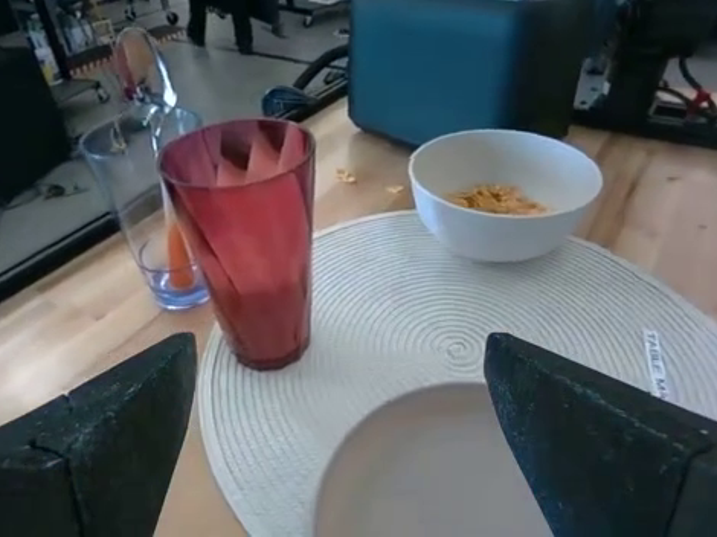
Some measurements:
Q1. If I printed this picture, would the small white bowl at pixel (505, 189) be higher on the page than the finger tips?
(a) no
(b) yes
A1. b

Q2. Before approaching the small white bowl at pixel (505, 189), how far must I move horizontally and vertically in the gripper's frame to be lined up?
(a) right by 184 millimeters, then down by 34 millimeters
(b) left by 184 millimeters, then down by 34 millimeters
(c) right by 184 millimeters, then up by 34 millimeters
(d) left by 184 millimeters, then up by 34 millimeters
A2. a

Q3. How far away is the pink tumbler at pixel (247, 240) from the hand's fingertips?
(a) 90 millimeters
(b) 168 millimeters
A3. b

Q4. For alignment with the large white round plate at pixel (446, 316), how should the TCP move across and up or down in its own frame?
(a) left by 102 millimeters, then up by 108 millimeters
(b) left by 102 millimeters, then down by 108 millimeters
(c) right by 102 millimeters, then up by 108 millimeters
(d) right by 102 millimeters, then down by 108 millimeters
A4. d

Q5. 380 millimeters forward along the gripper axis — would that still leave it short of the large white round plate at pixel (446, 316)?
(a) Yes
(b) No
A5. b

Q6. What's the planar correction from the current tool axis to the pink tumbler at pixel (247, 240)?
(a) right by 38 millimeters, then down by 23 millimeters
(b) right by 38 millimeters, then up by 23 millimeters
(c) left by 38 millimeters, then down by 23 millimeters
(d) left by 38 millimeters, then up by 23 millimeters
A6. c

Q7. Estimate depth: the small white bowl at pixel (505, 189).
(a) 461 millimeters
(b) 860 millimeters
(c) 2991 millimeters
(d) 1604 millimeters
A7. a

